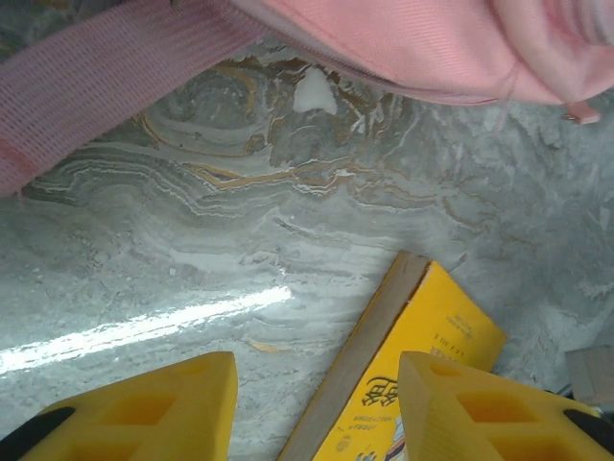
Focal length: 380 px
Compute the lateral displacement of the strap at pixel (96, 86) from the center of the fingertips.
Left: 64 millimetres
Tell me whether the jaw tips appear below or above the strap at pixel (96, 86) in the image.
Below
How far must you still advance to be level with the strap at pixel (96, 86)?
45 millimetres
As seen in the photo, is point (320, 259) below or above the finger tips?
Above
